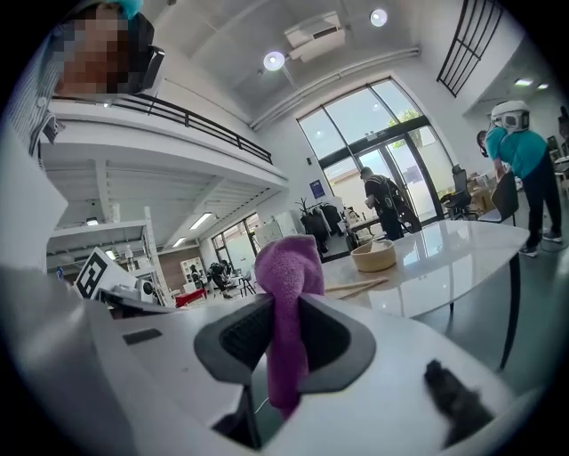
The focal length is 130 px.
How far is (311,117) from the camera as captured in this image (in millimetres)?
3557

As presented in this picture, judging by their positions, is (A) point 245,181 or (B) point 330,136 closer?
(A) point 245,181

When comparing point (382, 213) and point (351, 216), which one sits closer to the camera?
point (382, 213)

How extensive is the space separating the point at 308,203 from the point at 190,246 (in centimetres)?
520.5

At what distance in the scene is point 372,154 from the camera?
2.976 meters

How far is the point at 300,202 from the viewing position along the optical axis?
3684 mm

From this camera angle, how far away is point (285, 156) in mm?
3762

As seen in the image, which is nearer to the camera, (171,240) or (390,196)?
(390,196)

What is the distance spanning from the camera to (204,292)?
298.8 centimetres

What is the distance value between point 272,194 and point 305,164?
1.318 meters

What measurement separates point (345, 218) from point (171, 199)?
13.028 ft

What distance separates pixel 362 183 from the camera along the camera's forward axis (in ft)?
10.518

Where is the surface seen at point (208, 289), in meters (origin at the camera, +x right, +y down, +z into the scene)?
(-3.500, 2.746, 5.089)

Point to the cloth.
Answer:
(287, 271)

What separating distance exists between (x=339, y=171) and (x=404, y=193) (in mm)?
1805

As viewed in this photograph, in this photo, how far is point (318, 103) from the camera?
323.3cm

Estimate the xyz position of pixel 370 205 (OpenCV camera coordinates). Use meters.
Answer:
(1.188, -0.320, 1.753)

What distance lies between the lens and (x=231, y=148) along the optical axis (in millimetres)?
2107
